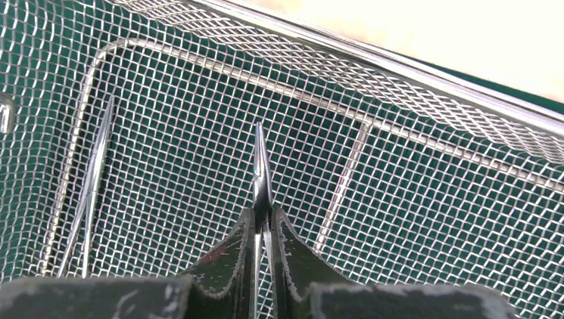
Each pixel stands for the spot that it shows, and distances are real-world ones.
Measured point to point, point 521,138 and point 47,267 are 26.5 cm apart.
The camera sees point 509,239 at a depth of 17.6 cm.
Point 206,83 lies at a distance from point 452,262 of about 16.8 cm.
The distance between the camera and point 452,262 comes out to 18.2 cm.
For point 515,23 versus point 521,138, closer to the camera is point 521,138.
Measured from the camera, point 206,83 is 17.8 cm away.
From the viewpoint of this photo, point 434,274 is 18.3 cm away.
